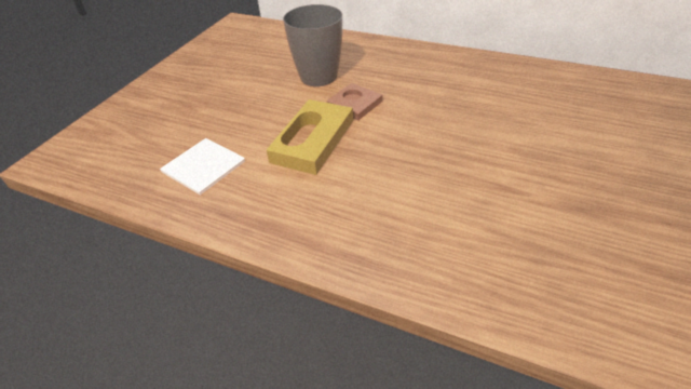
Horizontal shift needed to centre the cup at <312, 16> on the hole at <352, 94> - 107 millimeters
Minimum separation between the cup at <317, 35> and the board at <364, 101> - 39 millimeters
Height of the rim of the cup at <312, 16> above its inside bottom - 107 millimeters
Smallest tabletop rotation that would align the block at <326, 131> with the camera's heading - 25°
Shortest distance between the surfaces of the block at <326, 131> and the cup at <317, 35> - 73 millimeters
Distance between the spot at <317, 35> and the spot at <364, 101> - 128 millimeters
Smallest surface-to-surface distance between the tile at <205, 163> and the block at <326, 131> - 37 millimeters
